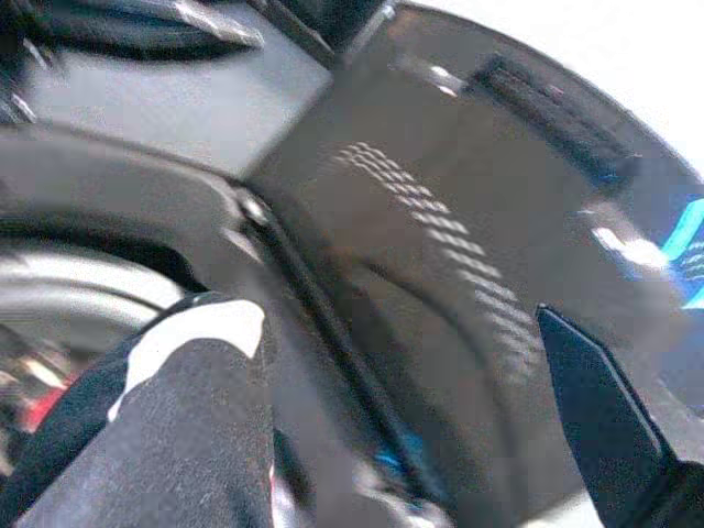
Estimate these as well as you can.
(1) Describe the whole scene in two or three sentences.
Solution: The view is tilted and blurry, showing what looks like an open washing machine with a dark, glossy lid. A dark fabric item with a white patch is at the lower left, near a rounded metallic opening with something red inside. A dark gripper finger pokes in at the lower right, and the background at the upper right is bright white.
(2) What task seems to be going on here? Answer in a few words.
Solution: Probably handling laundry at a washing machine.
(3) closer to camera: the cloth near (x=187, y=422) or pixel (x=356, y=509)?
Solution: The cloth near (x=187, y=422) is closer to the camera.
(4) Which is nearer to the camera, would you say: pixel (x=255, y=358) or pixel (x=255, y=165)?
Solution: It looks like pixel (x=255, y=358) is nearer.
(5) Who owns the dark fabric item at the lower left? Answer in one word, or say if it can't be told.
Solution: Unknown
